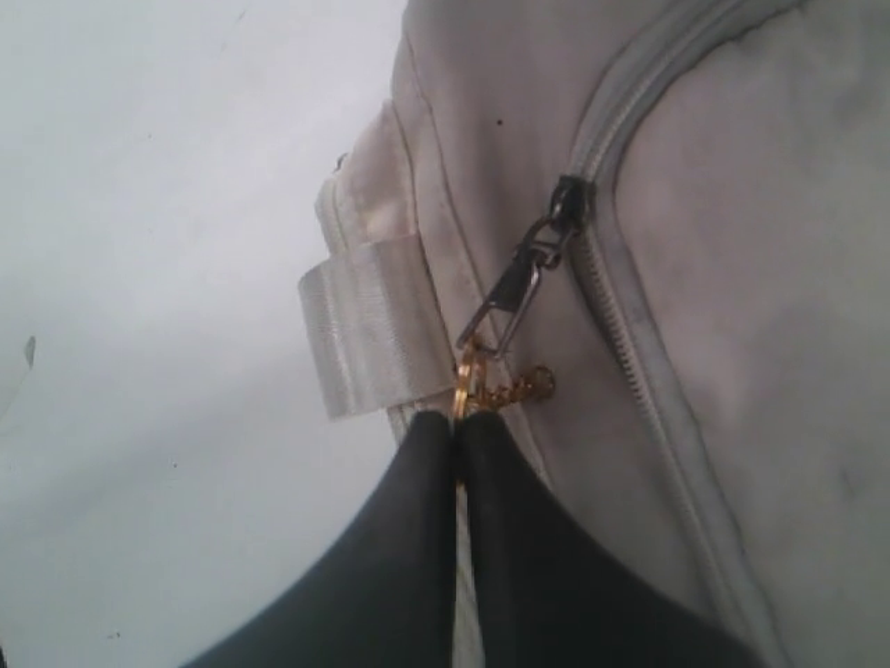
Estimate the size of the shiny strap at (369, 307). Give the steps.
True size ≈ 3.9 cm
Edge pixels: (355, 248), (394, 404)
Apparent size = √((394 - 355)² + (404 - 248)²) = 161 px
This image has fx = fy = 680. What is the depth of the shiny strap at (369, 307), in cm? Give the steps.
Depth = focal length × true size / apparent size = 680 × 3.9 / 161 = 16.5 cm
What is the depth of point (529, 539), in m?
0.08
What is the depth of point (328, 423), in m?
0.31
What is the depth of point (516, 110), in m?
0.17
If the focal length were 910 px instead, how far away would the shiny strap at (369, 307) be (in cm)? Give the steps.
Depth = focal length × true size / apparent size = 910 × 3.9 / 161 = 22.0 cm
